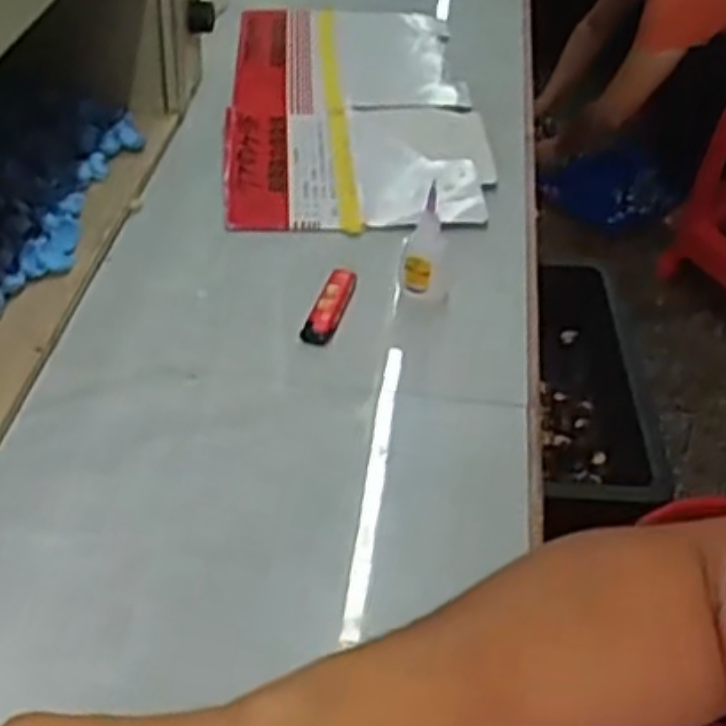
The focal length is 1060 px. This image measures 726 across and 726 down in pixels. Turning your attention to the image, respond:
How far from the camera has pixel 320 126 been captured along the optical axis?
902 millimetres

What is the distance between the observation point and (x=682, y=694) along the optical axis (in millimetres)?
466

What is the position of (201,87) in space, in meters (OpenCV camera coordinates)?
(-0.145, -0.247, 0.938)

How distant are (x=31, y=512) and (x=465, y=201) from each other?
418mm

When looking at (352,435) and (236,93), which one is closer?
(352,435)

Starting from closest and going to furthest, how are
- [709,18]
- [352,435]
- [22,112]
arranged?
1. [352,435]
2. [22,112]
3. [709,18]

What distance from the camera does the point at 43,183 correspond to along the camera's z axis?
770 millimetres

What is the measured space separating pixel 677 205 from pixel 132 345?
167.2 centimetres

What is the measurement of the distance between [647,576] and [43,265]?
450 millimetres

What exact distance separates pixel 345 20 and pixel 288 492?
61.6cm

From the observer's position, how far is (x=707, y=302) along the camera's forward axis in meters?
1.861

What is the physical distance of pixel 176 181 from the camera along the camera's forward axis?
0.875m

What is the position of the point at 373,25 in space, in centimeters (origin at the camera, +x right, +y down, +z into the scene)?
(1.1, -34.4, 106.9)

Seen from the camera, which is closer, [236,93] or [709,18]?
[236,93]

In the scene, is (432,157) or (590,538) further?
(432,157)

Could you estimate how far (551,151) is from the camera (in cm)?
213.5

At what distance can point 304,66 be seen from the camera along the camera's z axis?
3.122 ft

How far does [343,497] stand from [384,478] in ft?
0.088

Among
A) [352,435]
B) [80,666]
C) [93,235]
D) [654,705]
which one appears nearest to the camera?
[654,705]

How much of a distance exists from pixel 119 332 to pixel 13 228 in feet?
0.376

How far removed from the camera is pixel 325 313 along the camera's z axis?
2.345ft

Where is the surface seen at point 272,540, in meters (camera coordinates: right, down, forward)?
(-0.050, 0.097, 0.587)

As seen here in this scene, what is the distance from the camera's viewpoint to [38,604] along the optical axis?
0.545m
